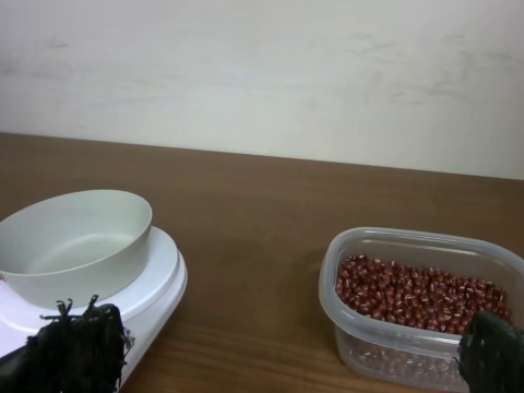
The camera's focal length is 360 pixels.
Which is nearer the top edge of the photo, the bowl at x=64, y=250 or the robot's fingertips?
the bowl at x=64, y=250
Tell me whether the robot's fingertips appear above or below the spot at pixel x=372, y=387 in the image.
above
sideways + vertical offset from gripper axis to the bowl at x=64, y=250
0.217 m to the left, 0.110 m down
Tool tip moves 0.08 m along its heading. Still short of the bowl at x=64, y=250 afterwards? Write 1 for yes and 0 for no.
1
